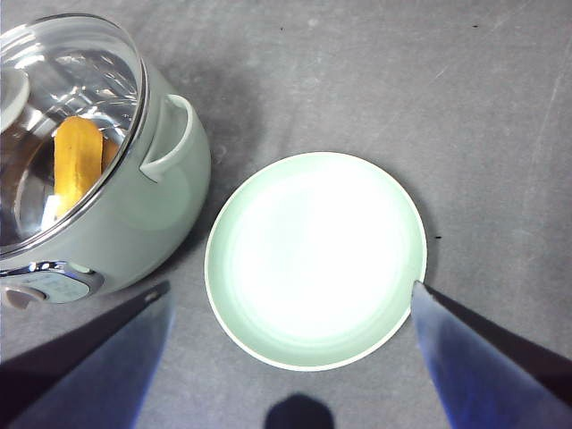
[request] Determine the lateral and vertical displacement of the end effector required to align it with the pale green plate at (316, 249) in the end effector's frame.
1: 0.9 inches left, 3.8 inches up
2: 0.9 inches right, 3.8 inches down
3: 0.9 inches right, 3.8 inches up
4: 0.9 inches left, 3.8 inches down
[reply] 2
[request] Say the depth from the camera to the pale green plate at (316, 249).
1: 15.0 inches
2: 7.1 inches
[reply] 1
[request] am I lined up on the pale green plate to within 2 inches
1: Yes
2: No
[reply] 2
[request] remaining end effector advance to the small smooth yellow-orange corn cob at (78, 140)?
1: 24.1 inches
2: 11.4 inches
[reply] 2
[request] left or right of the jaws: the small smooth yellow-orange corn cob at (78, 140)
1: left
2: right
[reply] 1
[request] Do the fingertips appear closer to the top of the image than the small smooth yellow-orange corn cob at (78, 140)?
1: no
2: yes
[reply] 1
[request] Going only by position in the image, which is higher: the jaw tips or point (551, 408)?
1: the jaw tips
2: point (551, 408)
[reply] 1
